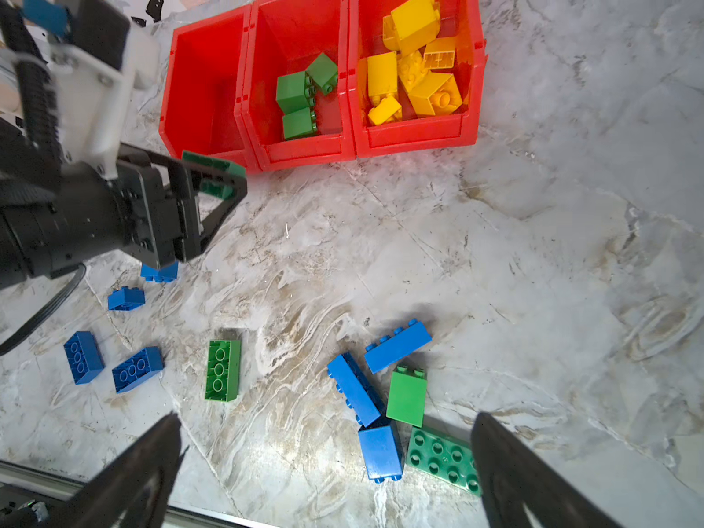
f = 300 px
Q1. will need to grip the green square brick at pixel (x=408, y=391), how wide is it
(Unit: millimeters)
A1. 32 millimeters

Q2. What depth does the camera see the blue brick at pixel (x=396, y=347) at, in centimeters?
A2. 27.9 centimeters

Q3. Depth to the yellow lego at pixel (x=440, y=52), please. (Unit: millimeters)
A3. 315 millimeters

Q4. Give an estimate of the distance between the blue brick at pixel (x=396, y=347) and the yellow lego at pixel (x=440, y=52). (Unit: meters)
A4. 0.292 meters

